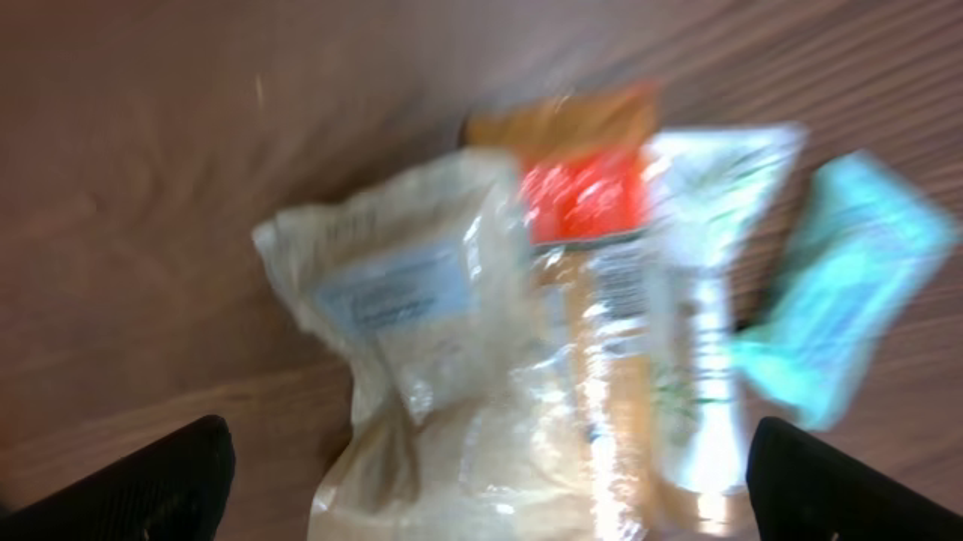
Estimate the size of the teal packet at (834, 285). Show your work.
True size ≈ 14.1 cm
Opposite edges: (763, 394), (904, 181)
Size in pixels = √((904 − 763)² + (394 − 181)²) = 255 px
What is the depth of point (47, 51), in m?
0.249
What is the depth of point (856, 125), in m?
0.259
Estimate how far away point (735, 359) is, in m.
0.269
